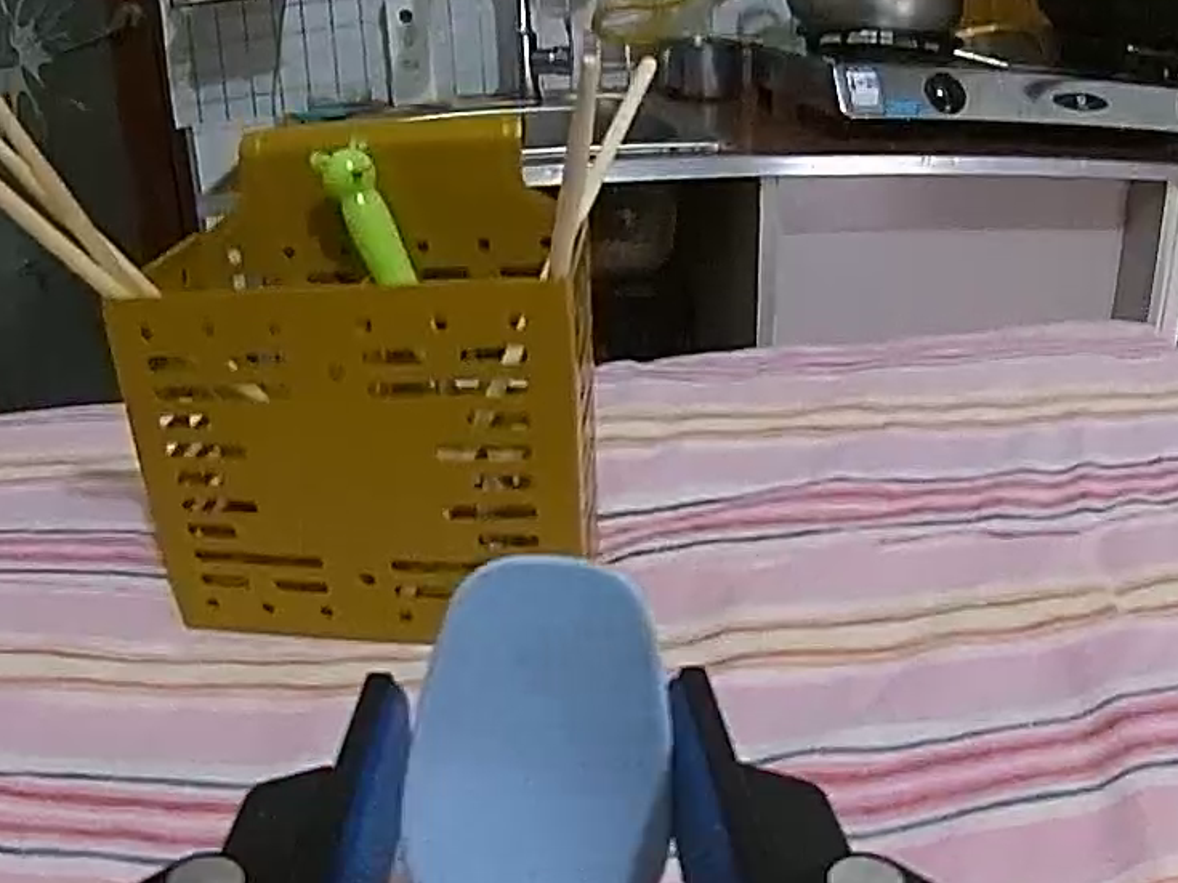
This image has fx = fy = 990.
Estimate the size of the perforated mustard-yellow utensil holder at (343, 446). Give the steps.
True size: about 18.4 cm
Edges: (334, 123), (368, 638)
Size in pixels = sqrt((368 - 334)^2 + (638 - 123)^2) = 516 px
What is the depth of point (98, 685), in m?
0.32
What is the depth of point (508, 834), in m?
0.10
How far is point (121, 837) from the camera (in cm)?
25.4
